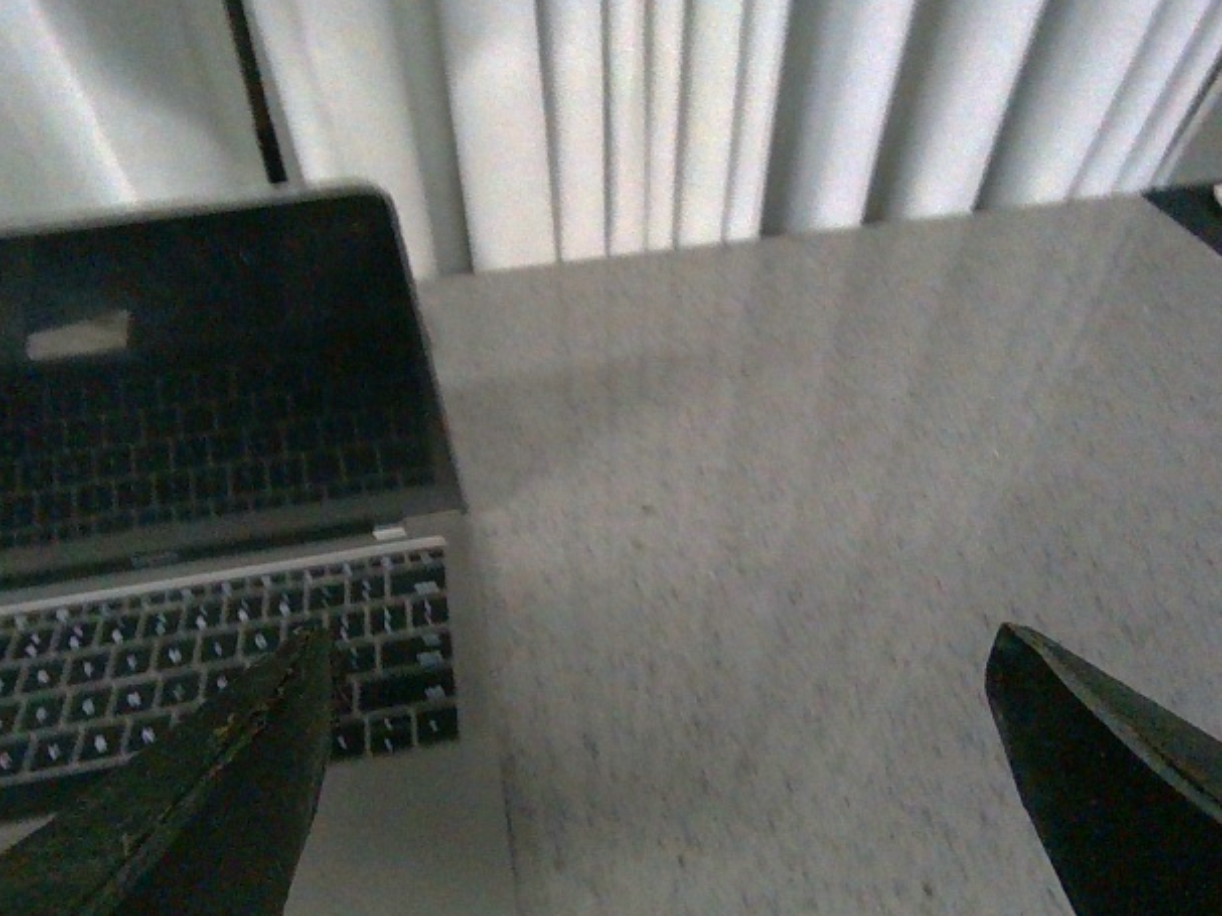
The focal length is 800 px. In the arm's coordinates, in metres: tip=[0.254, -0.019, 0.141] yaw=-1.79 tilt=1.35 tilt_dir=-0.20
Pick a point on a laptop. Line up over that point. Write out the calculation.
Laptop: at (174, 482)
Where the gripper would land: below the image
Offset right in the image ~ -0.195 m
Offset up in the image ~ 0.191 m
Image right, in the arm's axes = (cos(yaw), sin(yaw)) = (cos(-1.79), sin(-1.79)) = (-0.217, -0.976)
Image up, in the arm's axes = (-sin(yaw), cos(yaw)) = (0.976, -0.217)
Move = offset right * image right + offset up * image up = -0.195 * (-0.217, -0.976) + 0.191 * (0.976, -0.217) = (0.229, 0.149) m
New position = tip + move = (0.254, -0.019) + (0.229, 0.149) = (0.483, 0.130) m
Distance to move = sqrt(0.229**2 + 0.149**2) = 0.273 m
Lined up to begin with (within 0.02 m)? 0.273 >= 0.02, so no
